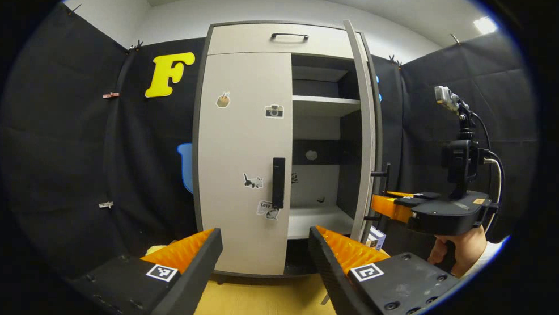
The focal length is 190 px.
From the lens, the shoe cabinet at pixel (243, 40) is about 45.4 cm away.
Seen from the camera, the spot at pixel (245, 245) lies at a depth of 50.5 cm.
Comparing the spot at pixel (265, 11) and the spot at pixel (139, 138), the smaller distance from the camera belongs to the spot at pixel (139, 138).
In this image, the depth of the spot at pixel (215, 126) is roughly 45.8 cm.
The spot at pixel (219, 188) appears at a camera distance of 47.4 cm.
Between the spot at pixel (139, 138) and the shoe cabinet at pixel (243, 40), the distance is 77.5 cm.
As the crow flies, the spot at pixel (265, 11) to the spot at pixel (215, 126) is 131.5 cm.
